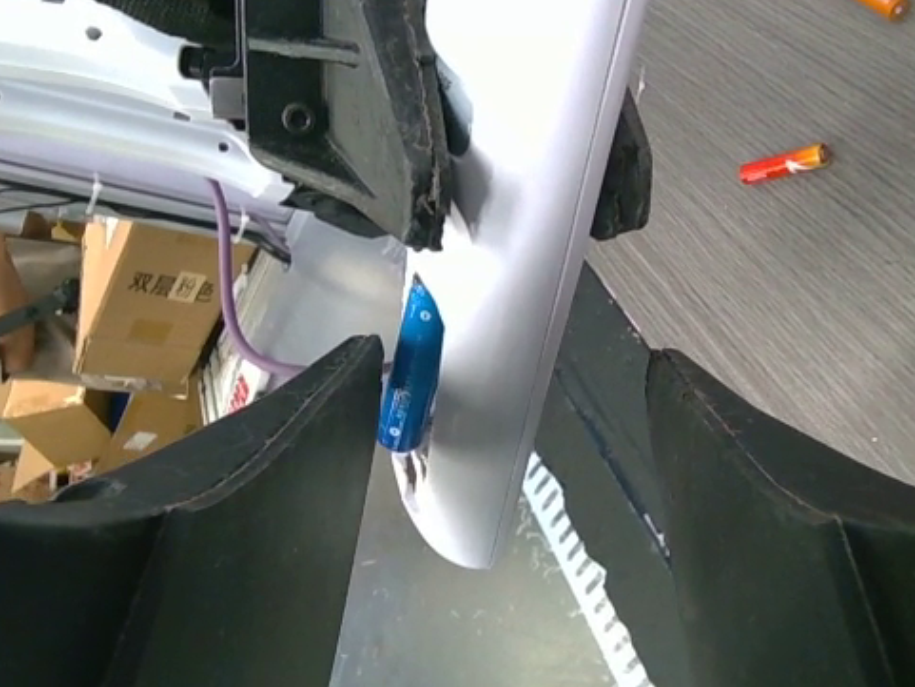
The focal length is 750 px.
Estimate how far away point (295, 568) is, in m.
0.093
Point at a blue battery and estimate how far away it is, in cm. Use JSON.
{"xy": [411, 389], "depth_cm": 14.6}
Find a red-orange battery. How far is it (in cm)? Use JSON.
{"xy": [809, 158], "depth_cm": 33.3}
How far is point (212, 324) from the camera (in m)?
0.945
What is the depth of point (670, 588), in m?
0.358
